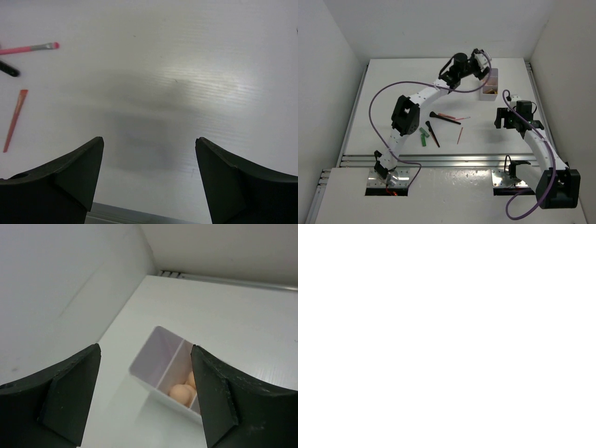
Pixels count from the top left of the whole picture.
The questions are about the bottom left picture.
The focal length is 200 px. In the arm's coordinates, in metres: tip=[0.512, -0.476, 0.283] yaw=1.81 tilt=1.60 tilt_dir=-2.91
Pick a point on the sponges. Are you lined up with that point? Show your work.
Sponges: pixel (183, 392)
Going straight down, the gripper lands at: (207, 436)
Error right in the picture ≈ -0.016 m
Error up in the picture ≈ 0.046 m
Picture right, in the arm's axes = (cos(yaw), sin(yaw)) = (cos(1.81), sin(1.81)) = (-0.237, 0.972)
Picture up, in the arm's axes = (-sin(yaw), cos(yaw)) = (-0.972, -0.237)
Move = error right · picture right + error up · picture up = -0.016 · (-0.237, 0.972) + 0.046 · (-0.972, -0.237) = (-0.041, -0.026) m
Goal = tip + move = (0.512, -0.476) + (-0.041, -0.026) = (0.471, -0.502) m
Length of the move = √((-0.041)² + (-0.026)²) = 0.049 m
Lined up (within 0.02 m)? 0.049 ≥ 0.02, so no
